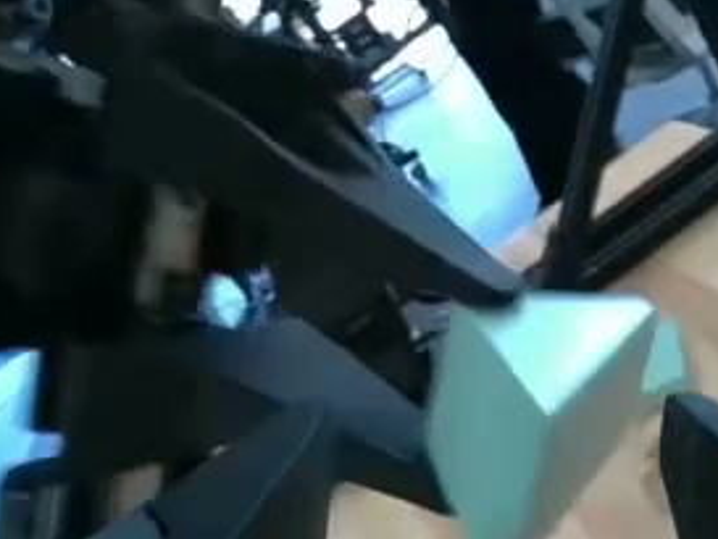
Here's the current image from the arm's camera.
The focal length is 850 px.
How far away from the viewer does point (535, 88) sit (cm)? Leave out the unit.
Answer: 240.8
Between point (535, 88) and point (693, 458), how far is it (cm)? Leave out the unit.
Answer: 242.2
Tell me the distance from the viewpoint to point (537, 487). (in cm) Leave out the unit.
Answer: 10.9
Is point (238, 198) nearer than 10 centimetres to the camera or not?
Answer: No
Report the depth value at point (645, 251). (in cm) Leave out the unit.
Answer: 67.6
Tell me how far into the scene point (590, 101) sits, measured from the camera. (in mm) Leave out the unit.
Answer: 642
